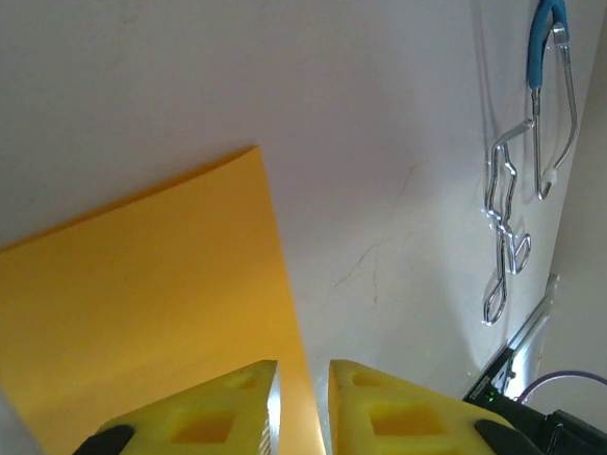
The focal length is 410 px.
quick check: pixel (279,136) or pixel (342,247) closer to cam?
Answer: pixel (279,136)
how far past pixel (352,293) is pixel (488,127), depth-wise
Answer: 8.3 cm
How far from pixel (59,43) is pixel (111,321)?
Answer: 7.7 cm
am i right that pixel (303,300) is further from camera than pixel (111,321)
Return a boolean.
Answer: true
